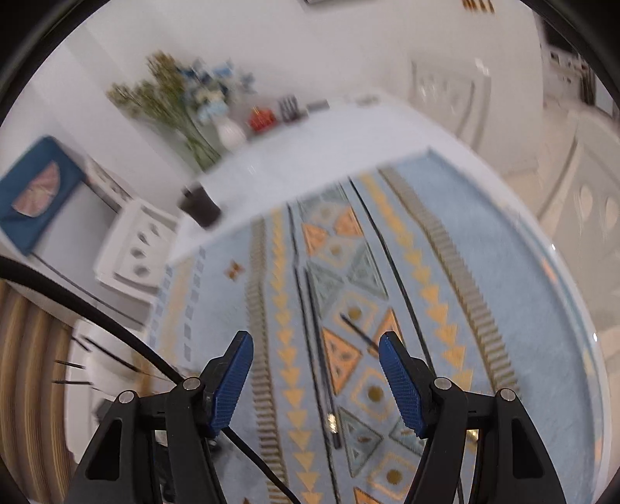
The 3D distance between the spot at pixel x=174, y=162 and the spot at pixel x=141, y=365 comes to 77.9 centimeters.
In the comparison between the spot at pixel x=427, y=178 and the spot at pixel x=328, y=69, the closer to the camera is the spot at pixel x=427, y=178.
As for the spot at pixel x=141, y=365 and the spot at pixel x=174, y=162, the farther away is the spot at pixel x=174, y=162.
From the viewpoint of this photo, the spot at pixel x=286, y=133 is 69.3 centimeters away.
